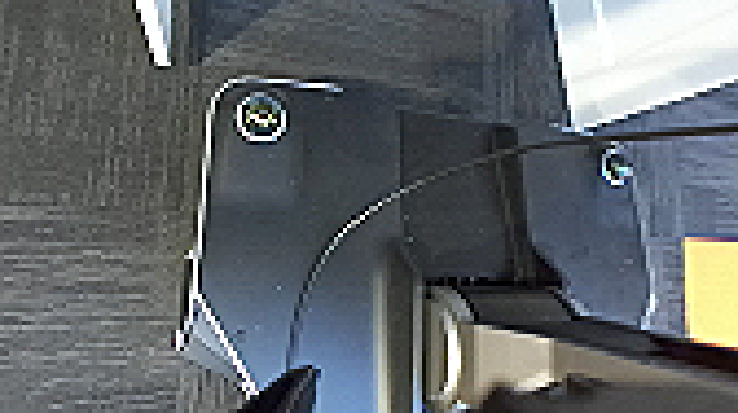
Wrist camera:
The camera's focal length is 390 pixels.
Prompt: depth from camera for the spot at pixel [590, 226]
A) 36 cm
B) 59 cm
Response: B)

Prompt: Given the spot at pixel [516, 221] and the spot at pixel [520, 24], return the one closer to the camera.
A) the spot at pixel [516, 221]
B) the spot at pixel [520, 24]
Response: A)

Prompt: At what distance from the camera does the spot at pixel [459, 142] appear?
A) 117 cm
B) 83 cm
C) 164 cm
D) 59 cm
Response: D)

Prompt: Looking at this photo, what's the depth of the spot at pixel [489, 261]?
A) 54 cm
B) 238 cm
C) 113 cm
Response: A)

